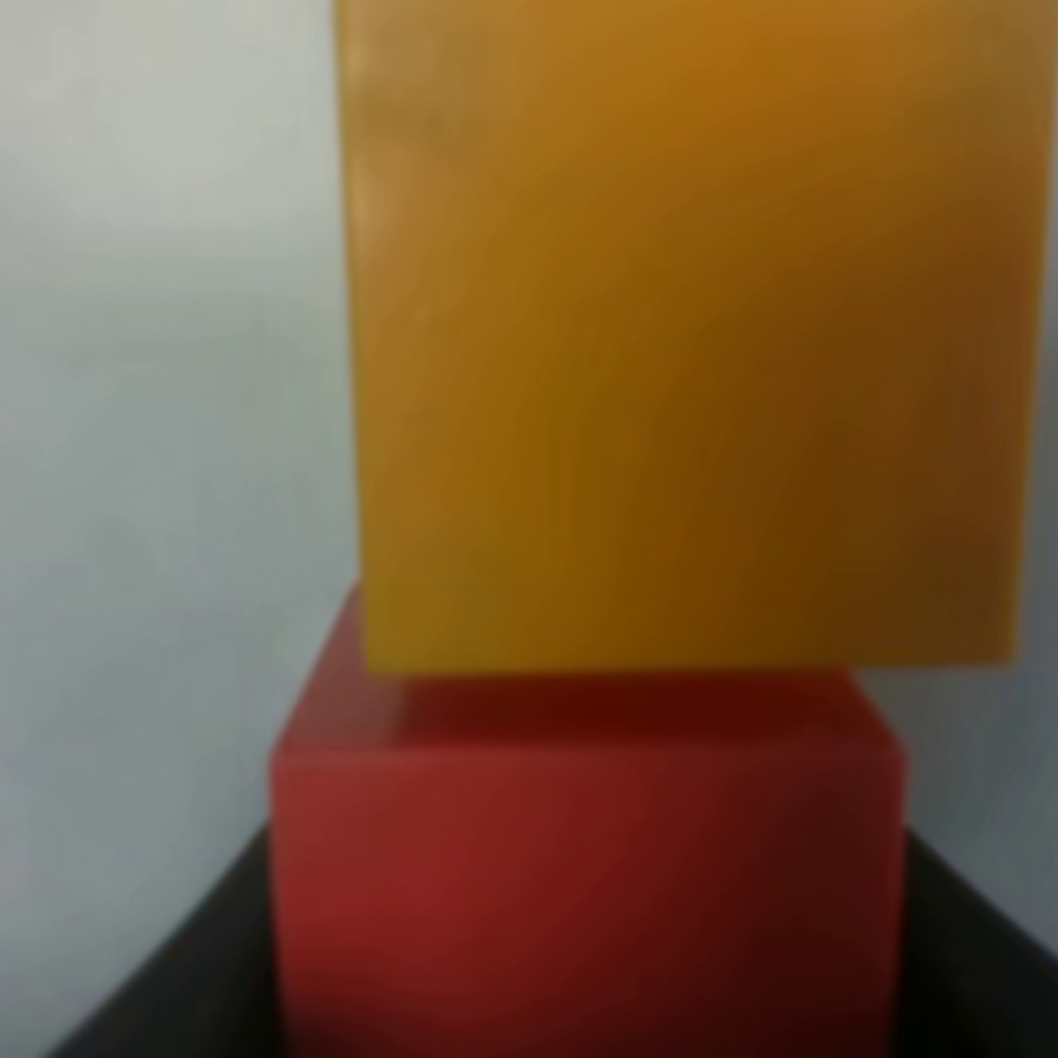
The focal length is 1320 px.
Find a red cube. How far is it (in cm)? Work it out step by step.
Location: (587, 871)
Edges: (272, 825), (902, 825)
Size in pixels = 902 - 272 = 630 px
True size ≈ 4.2 cm
Depth = focal length × true size / size in pixels = 1320 × 4.2 / 630 = 8.8 cm
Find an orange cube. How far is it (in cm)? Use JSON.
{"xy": [686, 331], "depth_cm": 7.7}
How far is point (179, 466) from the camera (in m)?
0.13
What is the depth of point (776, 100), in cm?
7.4
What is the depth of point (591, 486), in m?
0.08
